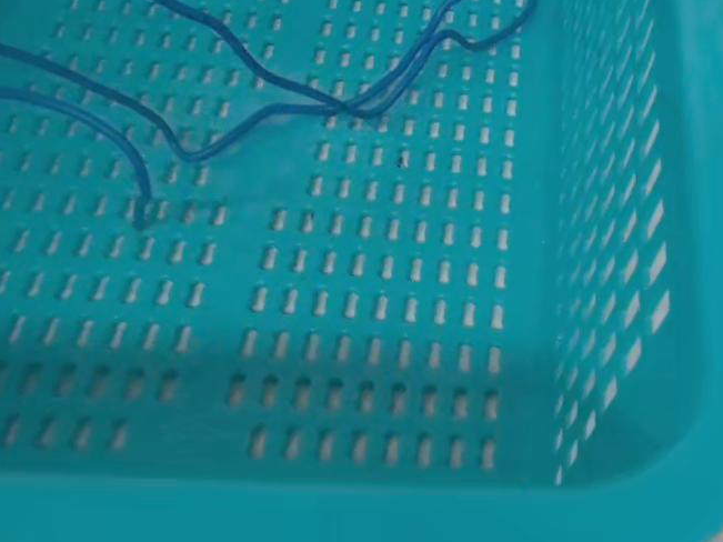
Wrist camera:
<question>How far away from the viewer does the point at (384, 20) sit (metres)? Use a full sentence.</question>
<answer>Along the camera's viewing axis, the point at (384, 20) is 0.34 metres out.</answer>
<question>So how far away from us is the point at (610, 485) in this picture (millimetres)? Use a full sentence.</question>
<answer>The estimated depth of the point at (610, 485) from the camera is 100 millimetres.</answer>
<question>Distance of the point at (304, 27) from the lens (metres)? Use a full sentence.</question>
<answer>In this image, the depth of the point at (304, 27) is roughly 0.34 metres.</answer>
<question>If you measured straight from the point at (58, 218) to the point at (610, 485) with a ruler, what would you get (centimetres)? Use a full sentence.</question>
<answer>Taking depth into account, the point at (58, 218) and the point at (610, 485) are 23 centimetres apart.</answer>
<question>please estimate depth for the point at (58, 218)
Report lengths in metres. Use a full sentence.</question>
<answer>From the viewpoint of this photo, the point at (58, 218) is 0.29 metres away.</answer>
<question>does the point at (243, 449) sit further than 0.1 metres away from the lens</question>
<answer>yes</answer>
